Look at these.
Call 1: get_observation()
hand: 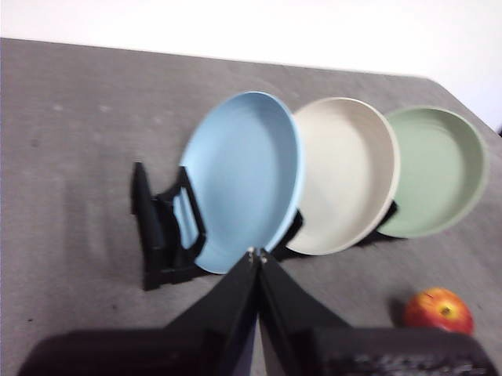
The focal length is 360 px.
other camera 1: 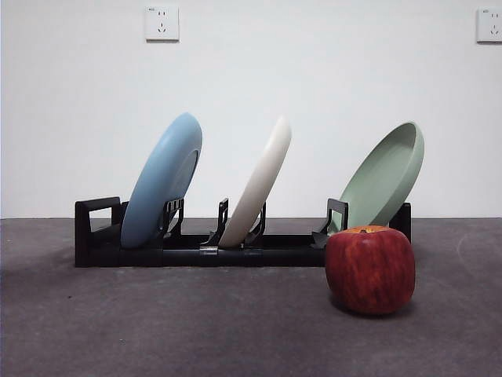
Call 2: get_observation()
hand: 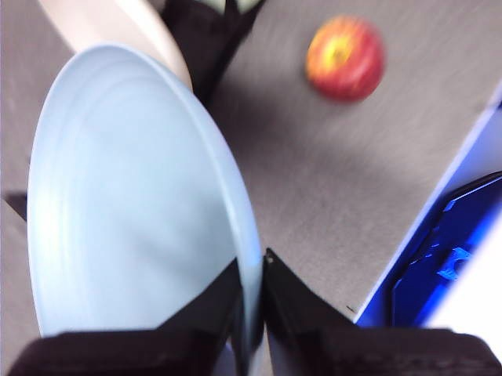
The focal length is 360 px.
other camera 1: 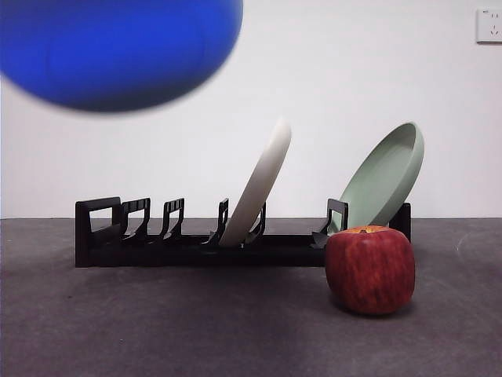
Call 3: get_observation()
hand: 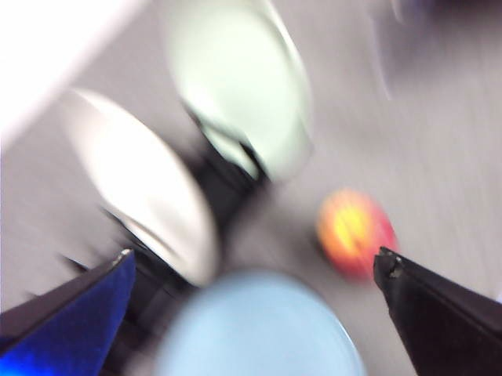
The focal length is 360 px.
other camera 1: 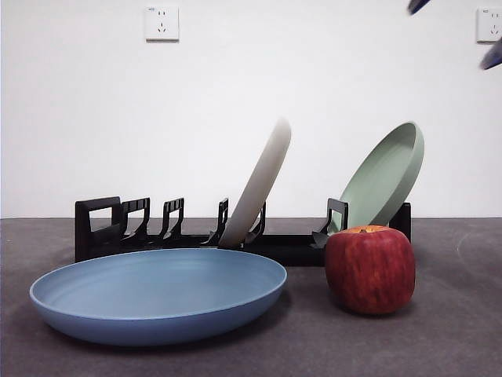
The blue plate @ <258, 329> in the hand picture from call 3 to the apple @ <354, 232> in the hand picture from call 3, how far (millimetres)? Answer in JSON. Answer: {"estimate_mm": 148}
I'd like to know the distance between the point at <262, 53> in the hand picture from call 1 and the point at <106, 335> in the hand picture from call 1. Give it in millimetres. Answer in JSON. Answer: {"estimate_mm": 840}
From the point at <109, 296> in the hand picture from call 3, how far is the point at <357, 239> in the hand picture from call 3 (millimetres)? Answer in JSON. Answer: {"estimate_mm": 274}
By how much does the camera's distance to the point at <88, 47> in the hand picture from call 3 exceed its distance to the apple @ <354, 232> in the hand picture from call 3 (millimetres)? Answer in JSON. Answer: {"estimate_mm": 394}
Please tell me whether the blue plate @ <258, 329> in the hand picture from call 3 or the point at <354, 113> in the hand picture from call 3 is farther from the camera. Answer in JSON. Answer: {"estimate": "point at <354, 113> in the hand picture from call 3"}
